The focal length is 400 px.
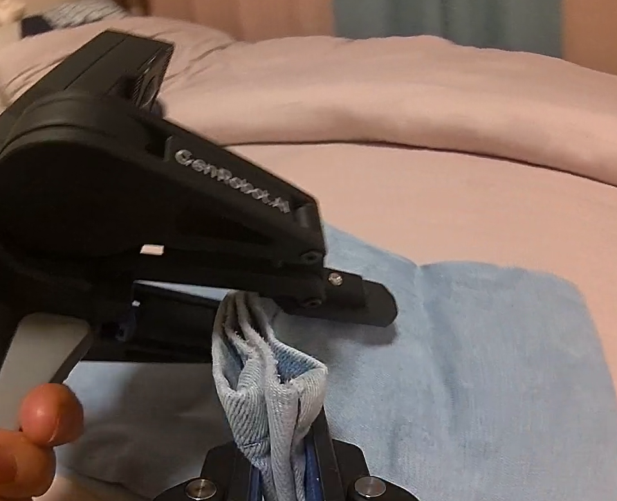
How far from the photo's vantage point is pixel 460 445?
15.1cm

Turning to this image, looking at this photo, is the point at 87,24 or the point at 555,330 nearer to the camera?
the point at 555,330

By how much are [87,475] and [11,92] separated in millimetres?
818

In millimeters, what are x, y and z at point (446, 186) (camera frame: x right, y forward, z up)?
(142, 395, 69)

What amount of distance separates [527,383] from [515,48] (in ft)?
3.453

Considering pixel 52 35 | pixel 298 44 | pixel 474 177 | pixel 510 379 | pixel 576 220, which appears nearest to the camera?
pixel 510 379

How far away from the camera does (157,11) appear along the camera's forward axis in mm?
1146

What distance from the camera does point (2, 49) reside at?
2.078 feet

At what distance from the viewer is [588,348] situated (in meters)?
0.192

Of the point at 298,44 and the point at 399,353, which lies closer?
the point at 399,353

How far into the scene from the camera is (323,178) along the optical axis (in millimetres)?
435

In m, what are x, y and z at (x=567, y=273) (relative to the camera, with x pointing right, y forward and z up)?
(0.200, 0.262, -0.011)

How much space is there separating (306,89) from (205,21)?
89.7 centimetres

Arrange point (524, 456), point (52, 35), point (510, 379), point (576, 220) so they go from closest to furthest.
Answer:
point (524, 456) → point (510, 379) → point (576, 220) → point (52, 35)

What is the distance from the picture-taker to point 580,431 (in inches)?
5.94

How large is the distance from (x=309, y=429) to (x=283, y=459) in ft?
0.034

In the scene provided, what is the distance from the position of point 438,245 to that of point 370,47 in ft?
2.616

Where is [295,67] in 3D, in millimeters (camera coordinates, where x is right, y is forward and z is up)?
(-23, 826, 409)

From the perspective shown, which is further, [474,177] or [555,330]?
[474,177]

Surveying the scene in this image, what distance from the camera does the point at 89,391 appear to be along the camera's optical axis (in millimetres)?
198

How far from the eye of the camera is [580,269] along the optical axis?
264 millimetres

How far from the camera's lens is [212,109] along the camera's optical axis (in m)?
0.558

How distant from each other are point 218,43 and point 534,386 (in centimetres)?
114.7
